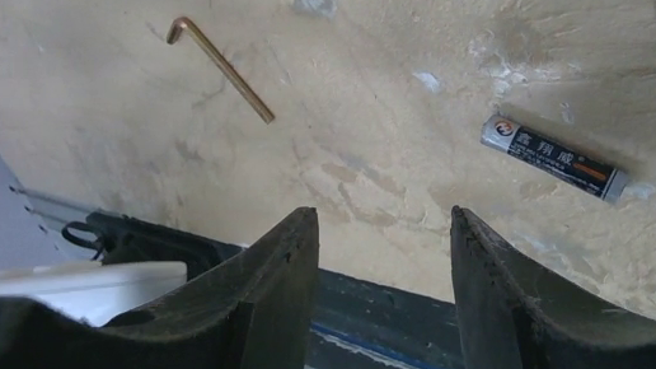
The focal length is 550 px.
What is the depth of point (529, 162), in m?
0.165
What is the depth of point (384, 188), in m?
0.224
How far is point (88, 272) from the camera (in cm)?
13.3
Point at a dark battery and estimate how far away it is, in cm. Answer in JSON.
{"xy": [511, 138], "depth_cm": 16.7}
